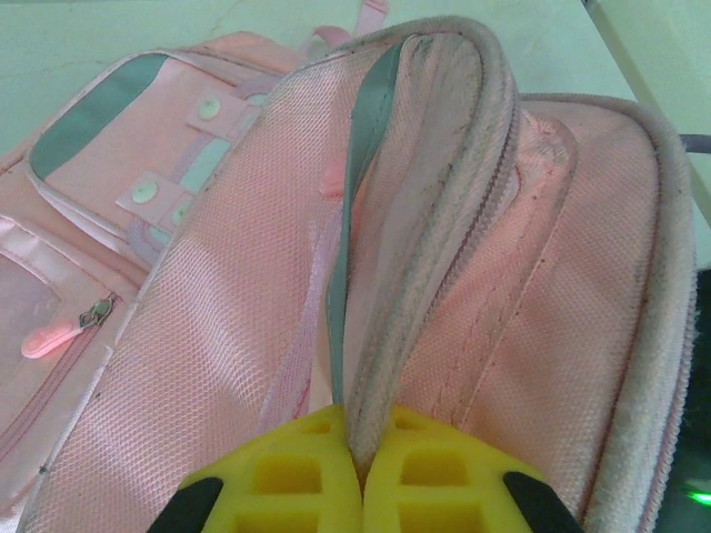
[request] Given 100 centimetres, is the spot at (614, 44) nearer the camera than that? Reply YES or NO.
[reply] YES.
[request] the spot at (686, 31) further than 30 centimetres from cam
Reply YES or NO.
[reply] YES.
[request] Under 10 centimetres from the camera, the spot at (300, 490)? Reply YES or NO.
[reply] YES.
